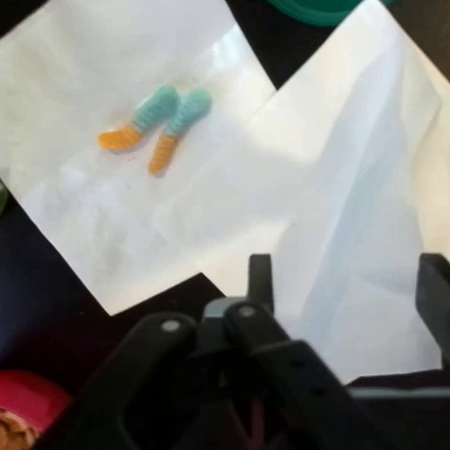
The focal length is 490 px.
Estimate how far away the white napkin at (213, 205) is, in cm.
28.7
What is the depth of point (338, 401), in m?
0.085
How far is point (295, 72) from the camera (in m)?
0.251
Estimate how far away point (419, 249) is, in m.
0.272
